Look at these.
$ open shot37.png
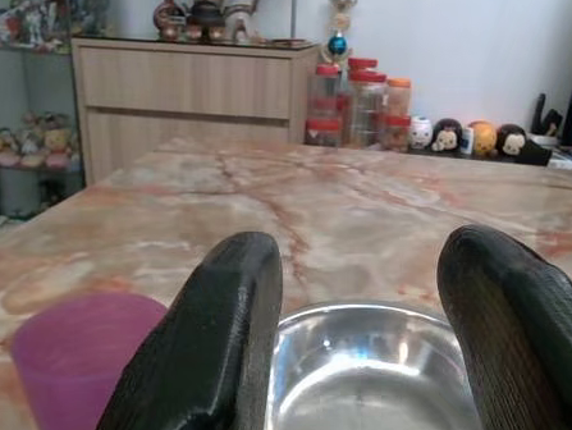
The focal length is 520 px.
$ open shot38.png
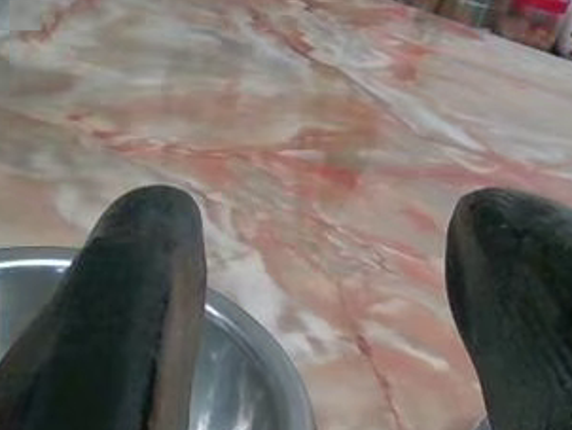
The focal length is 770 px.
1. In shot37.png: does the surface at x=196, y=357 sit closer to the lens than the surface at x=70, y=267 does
yes
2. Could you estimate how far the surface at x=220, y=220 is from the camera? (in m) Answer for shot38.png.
0.343 m
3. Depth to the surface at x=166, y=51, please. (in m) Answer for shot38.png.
0.530 m
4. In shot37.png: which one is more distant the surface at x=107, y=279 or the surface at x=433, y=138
the surface at x=433, y=138
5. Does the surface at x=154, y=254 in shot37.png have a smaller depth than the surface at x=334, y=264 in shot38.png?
no
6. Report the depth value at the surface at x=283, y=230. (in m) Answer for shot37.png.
0.586 m
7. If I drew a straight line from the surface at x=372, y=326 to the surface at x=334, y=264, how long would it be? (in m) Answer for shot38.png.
0.043 m
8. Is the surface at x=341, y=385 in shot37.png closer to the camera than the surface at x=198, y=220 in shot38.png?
no
